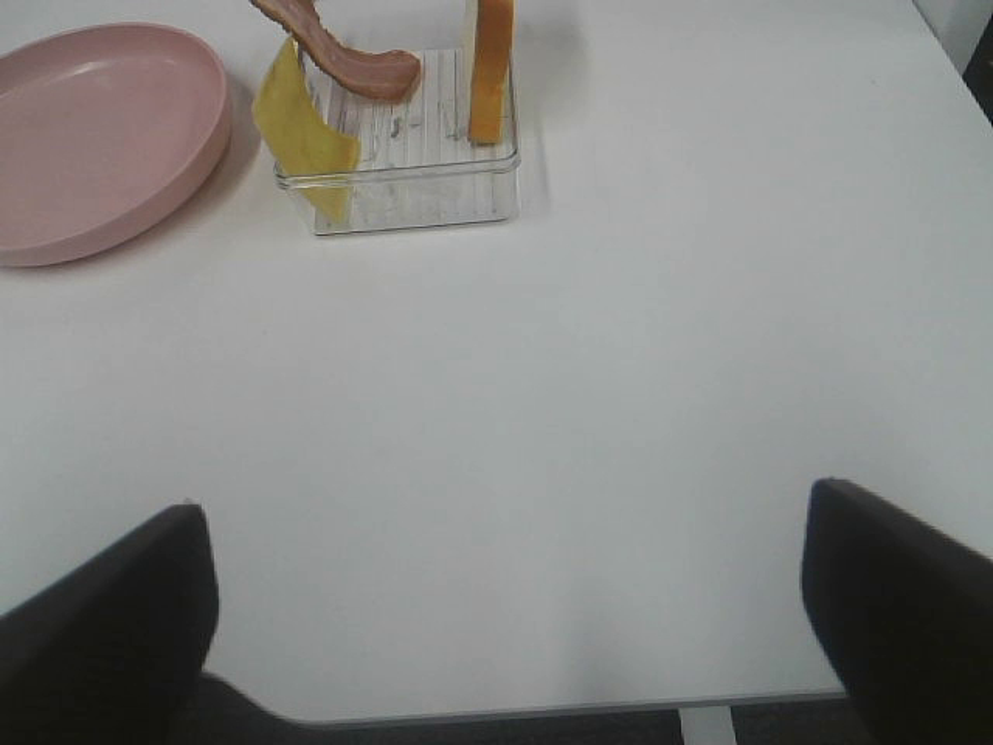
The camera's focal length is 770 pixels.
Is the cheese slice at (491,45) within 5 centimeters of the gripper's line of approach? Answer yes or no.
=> no
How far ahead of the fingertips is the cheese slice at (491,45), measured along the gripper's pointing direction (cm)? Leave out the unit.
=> 35.8
